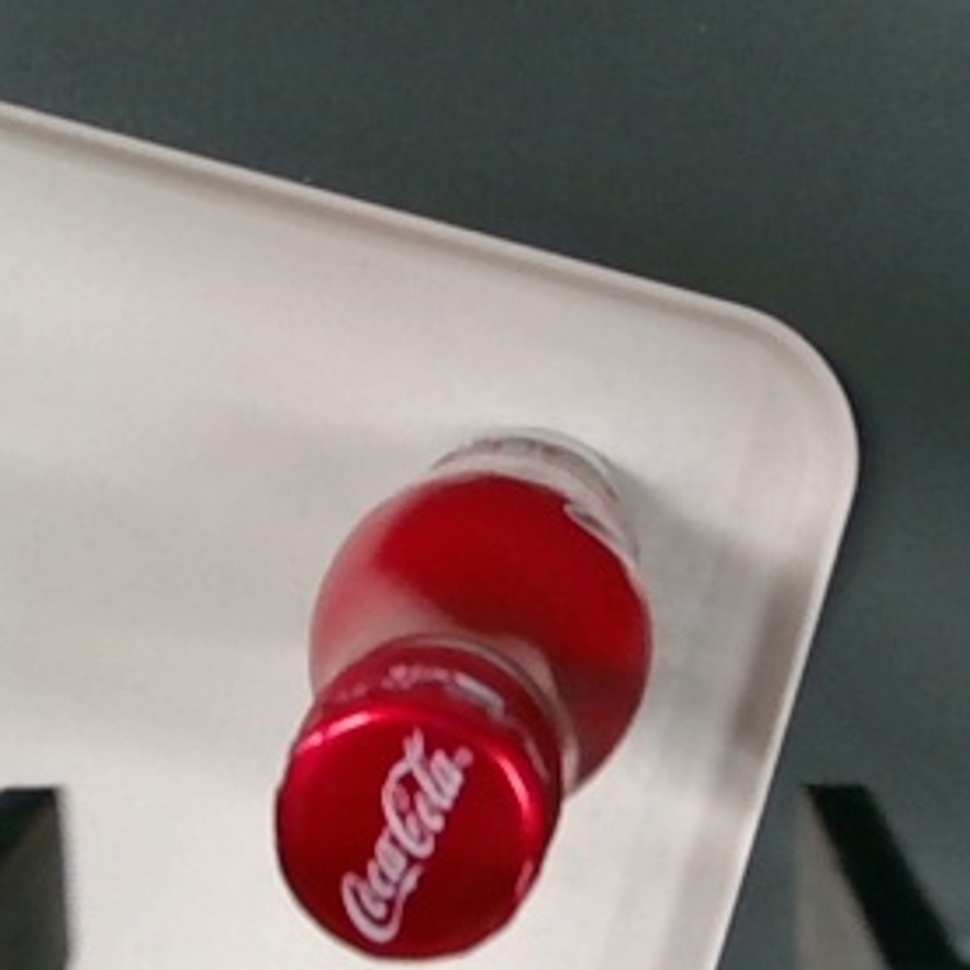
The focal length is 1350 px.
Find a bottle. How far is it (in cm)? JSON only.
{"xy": [474, 751], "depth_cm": 15.6}
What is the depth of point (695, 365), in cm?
31.6
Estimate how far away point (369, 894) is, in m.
0.158
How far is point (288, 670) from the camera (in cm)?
32.0
